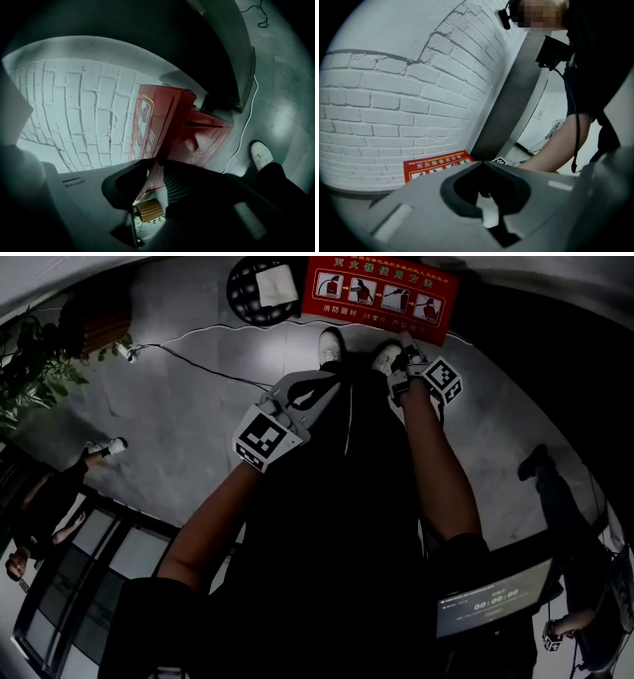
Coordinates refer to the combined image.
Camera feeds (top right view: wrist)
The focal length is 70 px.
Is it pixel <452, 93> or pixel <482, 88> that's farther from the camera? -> pixel <482, 88>
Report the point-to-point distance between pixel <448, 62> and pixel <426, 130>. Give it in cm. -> 31.2 centimeters
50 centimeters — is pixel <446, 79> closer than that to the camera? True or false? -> true
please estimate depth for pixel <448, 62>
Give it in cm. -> 22.9 centimeters
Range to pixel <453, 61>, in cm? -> 23.7 centimeters
